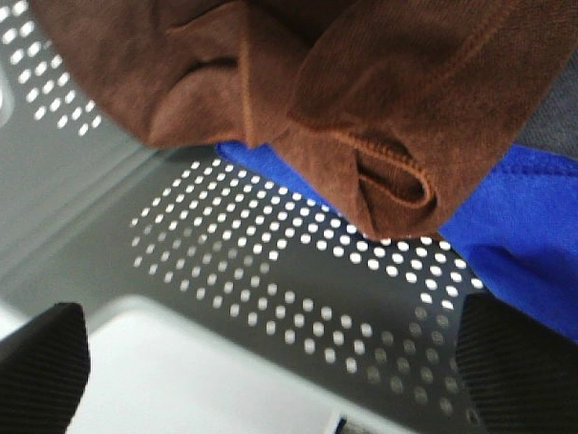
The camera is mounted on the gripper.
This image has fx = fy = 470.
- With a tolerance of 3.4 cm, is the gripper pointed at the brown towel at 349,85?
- Nope
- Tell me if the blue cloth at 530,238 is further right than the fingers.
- Yep
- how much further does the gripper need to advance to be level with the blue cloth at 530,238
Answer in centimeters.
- 10.1 cm
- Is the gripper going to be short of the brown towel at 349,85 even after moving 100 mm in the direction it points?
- Nope
